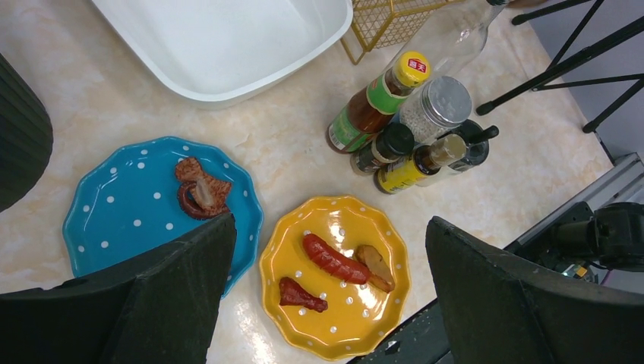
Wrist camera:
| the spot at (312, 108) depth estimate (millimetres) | 470 |
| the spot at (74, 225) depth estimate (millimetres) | 331 |
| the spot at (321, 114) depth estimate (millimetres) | 473 |
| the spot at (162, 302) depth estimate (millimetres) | 86 |
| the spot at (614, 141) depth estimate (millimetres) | 688 |
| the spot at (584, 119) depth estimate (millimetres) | 653 |
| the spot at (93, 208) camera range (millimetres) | 348 |
